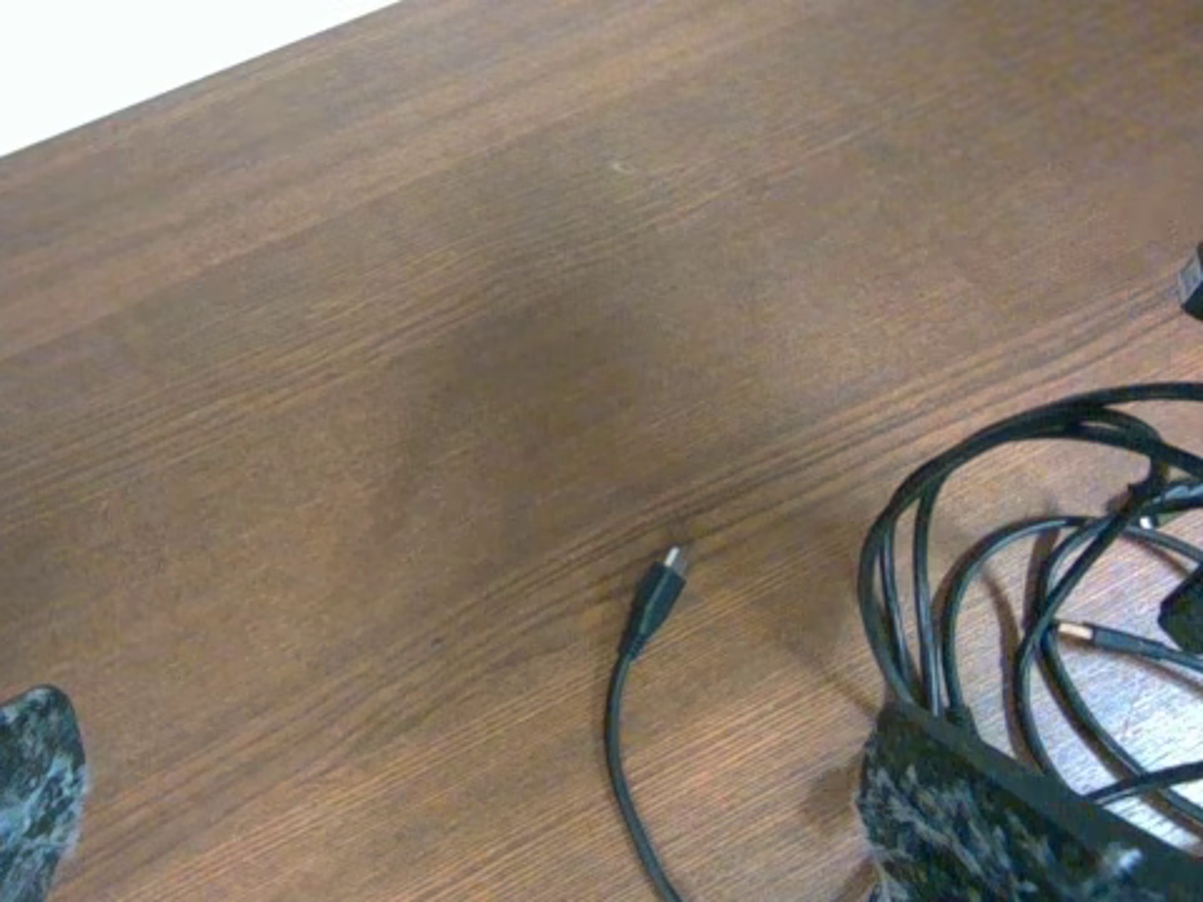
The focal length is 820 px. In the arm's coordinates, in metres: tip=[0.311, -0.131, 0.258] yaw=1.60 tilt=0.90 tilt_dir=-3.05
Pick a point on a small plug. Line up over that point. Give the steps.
Small plug: pixel (662, 585)
Where the gripper would land: (529, 808)
Gap right in the picture: about 0.061 m
Gap up in the picture: about 0.093 m
Picture right, in the arm's axes = (cos(yaw), sin(yaw)) = (cos(1.60), sin(1.60)) = (-0.029, 1.000)
Picture up, in the arm's axes = (-sin(yaw), cos(yaw)) = (-1.000, -0.029)
Move = gap right * picture right + gap up * picture up = 0.061 * (-0.029, 1.000) + 0.093 * (-1.000, -0.029) = (-0.095, 0.058) m
New position = tip + move = (0.311, -0.131) + (-0.095, 0.058) = (0.216, -0.073) m
Distance to move = sqrt((-0.095)^2 + 0.058^2) = 0.111 m
Already lined up (within 0.02 m)? 0.111 >= 0.02, so no
